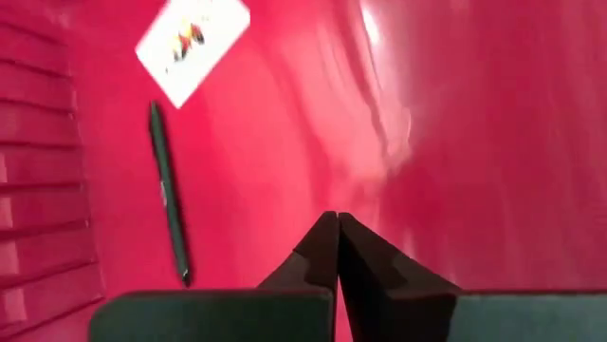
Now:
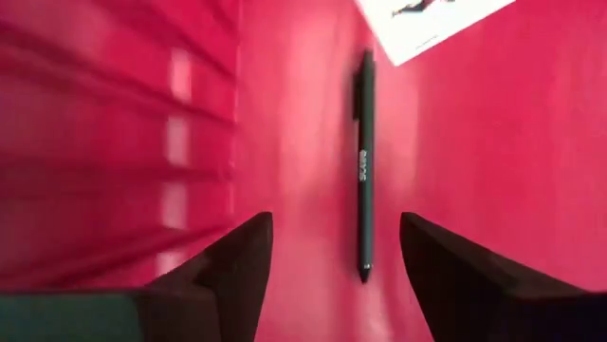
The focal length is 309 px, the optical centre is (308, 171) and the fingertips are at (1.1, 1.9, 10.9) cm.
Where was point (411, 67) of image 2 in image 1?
[188, 107]
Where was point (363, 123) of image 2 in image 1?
[159, 160]
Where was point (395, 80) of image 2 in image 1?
[180, 120]
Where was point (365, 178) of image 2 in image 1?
[167, 202]
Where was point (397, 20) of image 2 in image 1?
[172, 72]
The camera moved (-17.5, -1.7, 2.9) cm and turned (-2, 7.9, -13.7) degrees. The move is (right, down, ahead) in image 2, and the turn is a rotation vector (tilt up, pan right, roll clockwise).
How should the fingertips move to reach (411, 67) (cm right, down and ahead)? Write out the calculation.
Same point in image 1: (188, 107)
Lens distortion: small
With the camera's turn undone = (188, 107) rotated by (2, -7.9, 13.7) degrees = (157, 57)
Shift in x = 157 - 411 = -254 px
Pixels from centre = 157 - 308 = -151 px
Depth = (focal length * move right - pixels from centre * move ahead) / shift = (309 * (-17.5) - (-151) * 2.9) / (-254) = (-5407.5 - (-437.9)) / (-254) = -4969.6 / (-254) = 19.6 cm
Right of the camera = (x - centre x) * depth / focal length = (411 - 308) * 19.6 / 309 = 6.5 cm
Down from the camera = (y - centre y) * depth / focal length = (67 - 171) * 19.6 / 309 = -6.6 cm
Offset = (right, down, depth) - fingertips = (6.5, -6.6, 19.6) - (1.1, 1.9, 10.9) = (5.4, -8.5, 8.7) cm
Between the fingers? no
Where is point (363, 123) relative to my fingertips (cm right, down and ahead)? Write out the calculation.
Same point in image 1: (159, 160)
Lens distortion: small
With the camera's turn undone = (159, 160) rotated by (2, -7.9, 13.7) degrees = (111, 105)
Shift in x = 111 - 363 = -252 px
Pixels from centre = 111 - 308 = -197 px
Depth = (focal length * move right - pixels from centre * move ahead) / shift = (309 * (-17.5) - (-197) * 2.9) / (-252) = (-5407.5 - (-571.3)) / (-252) = -4836.2 / (-252) = 19.2 cm
Right of the camera = (x - centre x) * depth / focal length = (363 - 308) * 19.2 / 309 = 3.4 cm
Down from the camera = (y - centre y) * depth / focal length = (123 - 171) * 19.2 / 309 = -3.0 cm
Offset = (right, down, depth) - fingertips = (3.4, -3.0, 19.2) - (1.1, 1.9, 10.9) = (2.3, -4.9, 8.3) cm
Between the fingers? no
